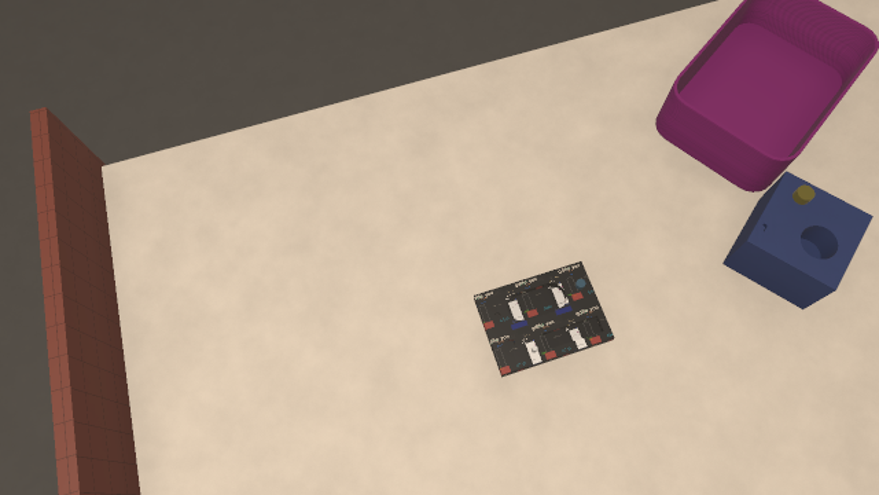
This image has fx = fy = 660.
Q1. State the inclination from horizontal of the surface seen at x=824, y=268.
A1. approx. 0°

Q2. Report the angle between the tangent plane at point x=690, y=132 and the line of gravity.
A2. approx. 0°

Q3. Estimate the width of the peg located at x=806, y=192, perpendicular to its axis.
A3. approx. 2 cm

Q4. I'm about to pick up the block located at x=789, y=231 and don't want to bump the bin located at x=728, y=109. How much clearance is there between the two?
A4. approx. 1 cm

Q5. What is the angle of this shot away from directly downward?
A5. approx. 22°

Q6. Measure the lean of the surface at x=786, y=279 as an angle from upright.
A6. approx. 0°

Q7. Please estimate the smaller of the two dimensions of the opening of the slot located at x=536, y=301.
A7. approx. 4 cm

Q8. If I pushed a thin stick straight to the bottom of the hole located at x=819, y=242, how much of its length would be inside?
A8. approx. 4 cm

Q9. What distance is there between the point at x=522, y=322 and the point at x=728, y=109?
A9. approx. 44 cm

